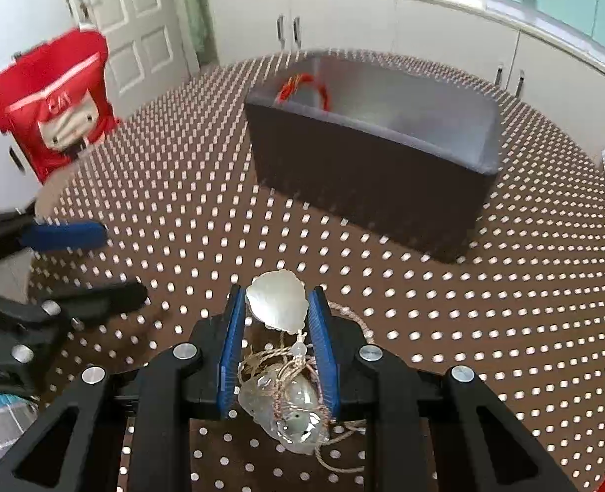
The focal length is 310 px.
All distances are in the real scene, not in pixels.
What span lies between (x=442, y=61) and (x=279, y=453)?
96.2 cm

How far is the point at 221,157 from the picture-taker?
22.7cm

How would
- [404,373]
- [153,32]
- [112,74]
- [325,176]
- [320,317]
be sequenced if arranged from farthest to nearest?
[153,32], [112,74], [325,176], [320,317], [404,373]

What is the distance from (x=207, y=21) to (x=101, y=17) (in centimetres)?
99.6

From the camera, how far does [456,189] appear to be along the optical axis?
0.411 ft

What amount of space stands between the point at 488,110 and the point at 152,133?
0.289 meters

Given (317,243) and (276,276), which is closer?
(276,276)

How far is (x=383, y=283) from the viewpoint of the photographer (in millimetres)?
158

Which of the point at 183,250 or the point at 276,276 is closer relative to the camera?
the point at 276,276

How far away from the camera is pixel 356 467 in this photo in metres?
0.105

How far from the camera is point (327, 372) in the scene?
0.082 metres

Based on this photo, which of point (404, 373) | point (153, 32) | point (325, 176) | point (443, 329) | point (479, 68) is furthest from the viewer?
point (153, 32)

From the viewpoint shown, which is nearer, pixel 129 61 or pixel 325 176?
pixel 325 176

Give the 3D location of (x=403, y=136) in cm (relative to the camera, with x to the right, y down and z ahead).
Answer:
(4.6, -4.8, 12.6)

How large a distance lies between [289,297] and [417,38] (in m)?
0.908

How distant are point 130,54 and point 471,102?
196.7 centimetres

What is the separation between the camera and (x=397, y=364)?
0.077 meters

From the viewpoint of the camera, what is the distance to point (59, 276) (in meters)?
0.161

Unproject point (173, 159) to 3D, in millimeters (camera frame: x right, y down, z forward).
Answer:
(-105, -70, 229)

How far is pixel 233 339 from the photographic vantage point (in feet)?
0.298

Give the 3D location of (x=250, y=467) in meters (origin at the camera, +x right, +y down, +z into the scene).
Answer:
(-0.020, 0.097, 0.106)

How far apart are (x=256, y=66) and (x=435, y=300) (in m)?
0.351

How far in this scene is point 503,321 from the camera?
139 mm
